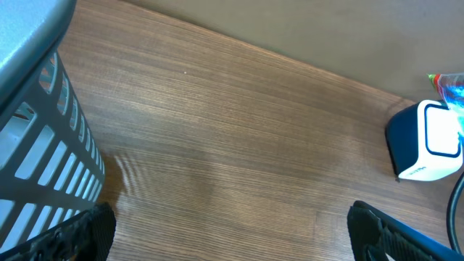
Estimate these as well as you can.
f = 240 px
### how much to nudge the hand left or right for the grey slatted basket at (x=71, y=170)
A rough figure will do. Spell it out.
Left: twelve centimetres

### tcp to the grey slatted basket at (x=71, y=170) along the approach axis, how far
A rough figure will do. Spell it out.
Seven centimetres

